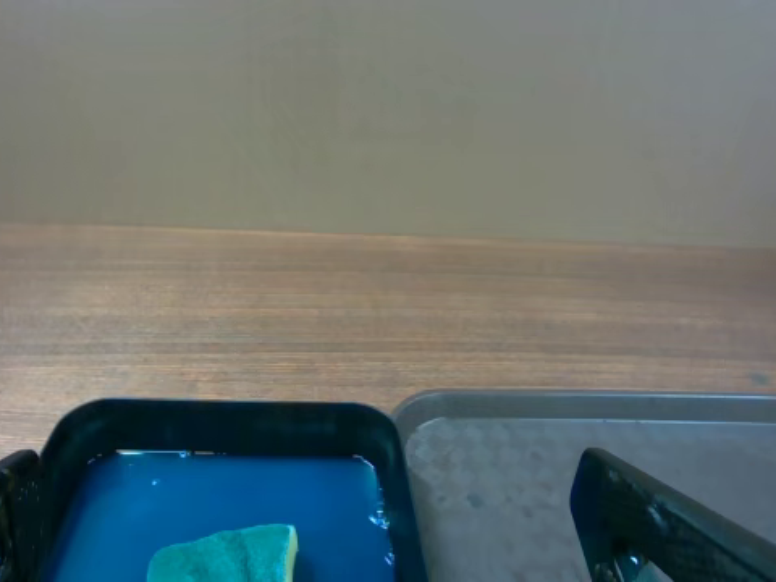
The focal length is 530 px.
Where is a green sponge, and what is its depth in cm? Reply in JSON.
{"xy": [249, 555], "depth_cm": 23.0}
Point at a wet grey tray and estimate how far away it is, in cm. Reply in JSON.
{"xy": [734, 447], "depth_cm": 33.6}
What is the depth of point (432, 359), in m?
0.414
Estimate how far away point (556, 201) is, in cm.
60.1
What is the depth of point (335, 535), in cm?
26.9
